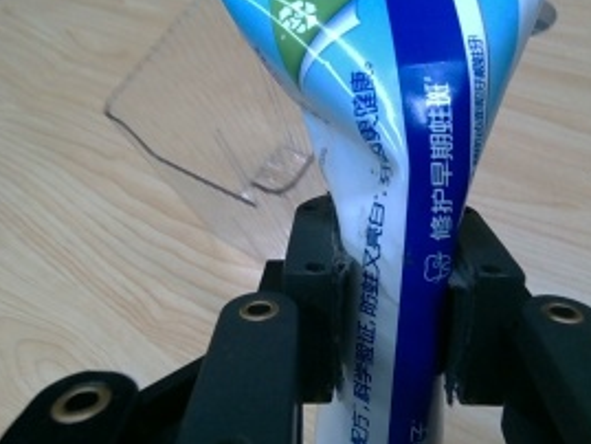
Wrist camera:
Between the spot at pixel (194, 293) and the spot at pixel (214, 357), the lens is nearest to the spot at pixel (214, 357).
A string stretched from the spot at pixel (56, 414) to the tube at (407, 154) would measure 5.7 centimetres.
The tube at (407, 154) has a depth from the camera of 7.1 centimetres.
